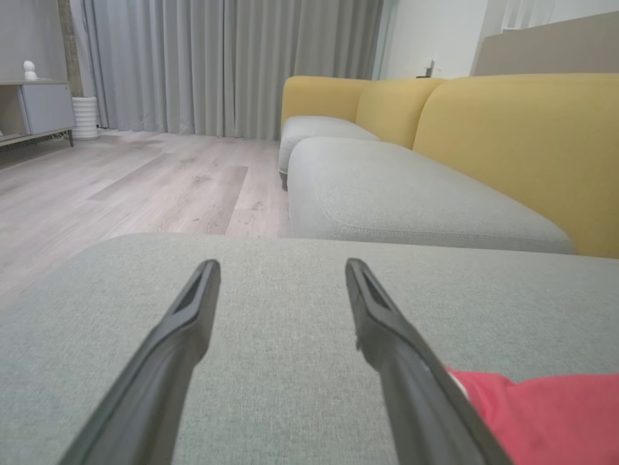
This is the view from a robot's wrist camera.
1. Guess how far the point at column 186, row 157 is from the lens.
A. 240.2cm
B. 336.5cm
A
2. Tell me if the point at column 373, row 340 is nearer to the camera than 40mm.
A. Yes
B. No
B
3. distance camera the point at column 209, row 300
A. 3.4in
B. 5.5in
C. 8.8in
A
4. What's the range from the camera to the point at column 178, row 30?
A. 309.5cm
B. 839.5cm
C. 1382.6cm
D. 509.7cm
A
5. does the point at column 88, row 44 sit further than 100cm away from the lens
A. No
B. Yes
B
